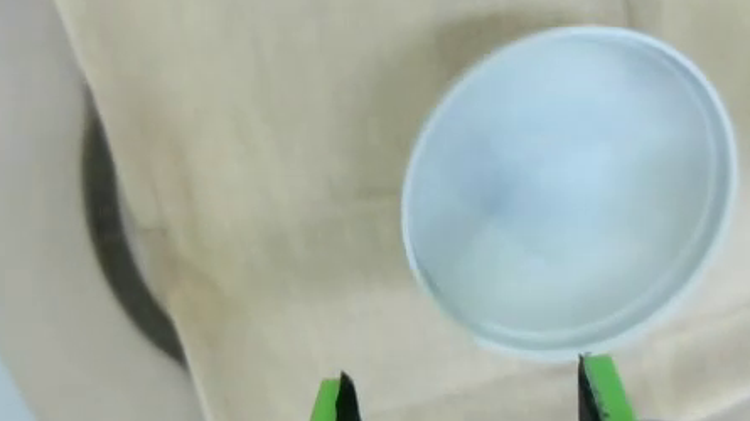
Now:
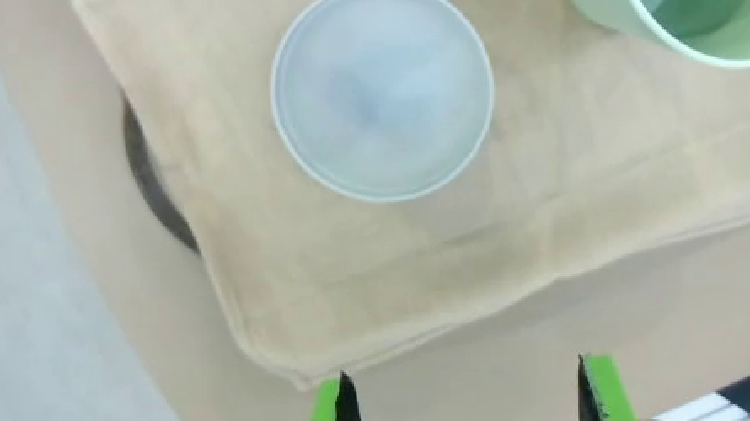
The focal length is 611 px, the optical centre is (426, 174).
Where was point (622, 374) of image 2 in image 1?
out of view
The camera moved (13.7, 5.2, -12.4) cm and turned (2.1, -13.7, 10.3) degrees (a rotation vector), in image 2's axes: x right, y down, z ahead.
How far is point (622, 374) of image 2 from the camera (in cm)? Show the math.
Same point in image 1: out of view, so can't triangulate
Depth by eye ≈ 42.9 cm
